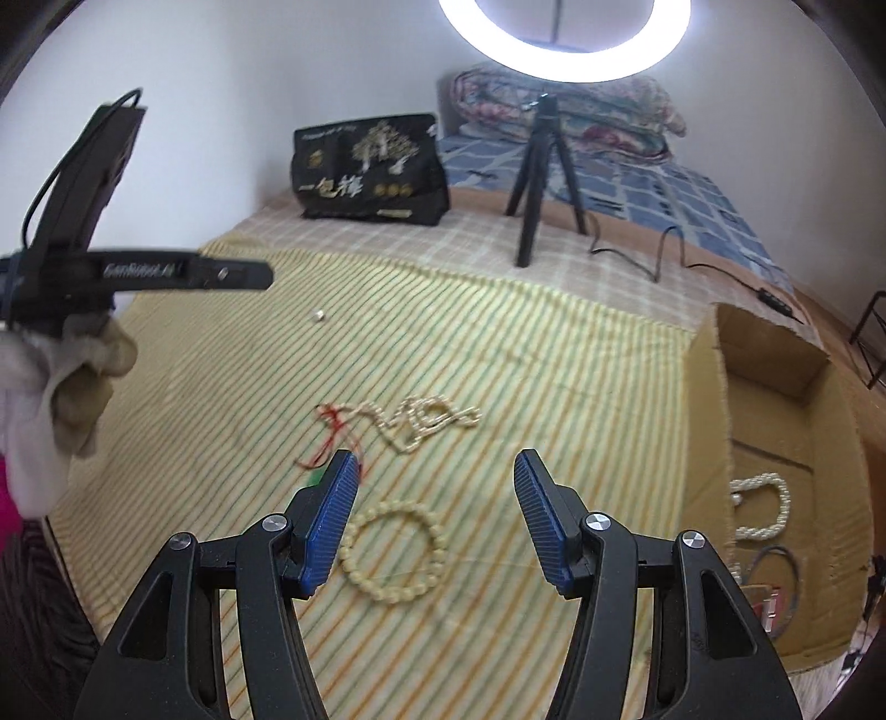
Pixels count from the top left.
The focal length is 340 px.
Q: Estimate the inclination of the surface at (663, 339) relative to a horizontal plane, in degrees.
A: 0°
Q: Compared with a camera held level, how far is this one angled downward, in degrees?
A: 47°
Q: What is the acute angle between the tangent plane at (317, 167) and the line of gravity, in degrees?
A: 22°
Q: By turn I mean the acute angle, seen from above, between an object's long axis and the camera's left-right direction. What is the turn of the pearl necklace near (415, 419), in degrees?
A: 6°
